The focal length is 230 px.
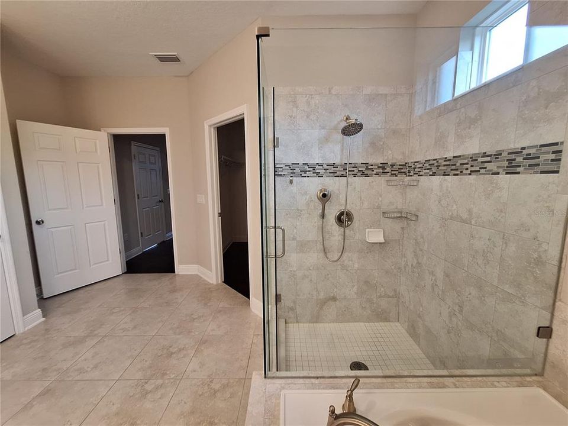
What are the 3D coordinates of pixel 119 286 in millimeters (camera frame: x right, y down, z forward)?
(-2129, 948, 2955)

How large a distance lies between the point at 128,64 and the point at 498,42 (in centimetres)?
346

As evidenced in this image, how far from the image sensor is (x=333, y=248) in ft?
6.97

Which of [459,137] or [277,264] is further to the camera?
[277,264]

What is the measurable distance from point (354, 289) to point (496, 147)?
1492mm

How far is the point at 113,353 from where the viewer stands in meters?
1.80

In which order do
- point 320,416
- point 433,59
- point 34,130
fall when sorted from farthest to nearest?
point 34,130 → point 433,59 → point 320,416

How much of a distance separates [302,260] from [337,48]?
185cm

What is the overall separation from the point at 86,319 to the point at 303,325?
7.01 ft

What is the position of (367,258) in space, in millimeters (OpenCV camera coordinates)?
(780, 422, 2123)

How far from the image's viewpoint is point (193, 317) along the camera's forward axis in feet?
7.43

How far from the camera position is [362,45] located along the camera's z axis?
74.0 inches

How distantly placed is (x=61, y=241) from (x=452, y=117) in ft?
13.4

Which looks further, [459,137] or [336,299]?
[336,299]

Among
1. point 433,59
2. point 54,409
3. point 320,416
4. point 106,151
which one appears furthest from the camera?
point 106,151

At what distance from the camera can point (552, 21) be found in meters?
1.06

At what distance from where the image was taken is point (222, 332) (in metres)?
2.04

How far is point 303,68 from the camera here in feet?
6.31

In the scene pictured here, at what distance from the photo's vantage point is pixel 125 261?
3.57m

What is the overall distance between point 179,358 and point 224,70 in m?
2.72

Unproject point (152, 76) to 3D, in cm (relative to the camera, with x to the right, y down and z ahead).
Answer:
(-171, -178, 296)

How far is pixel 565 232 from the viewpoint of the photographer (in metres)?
1.09

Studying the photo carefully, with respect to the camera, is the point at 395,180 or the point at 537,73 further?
the point at 395,180
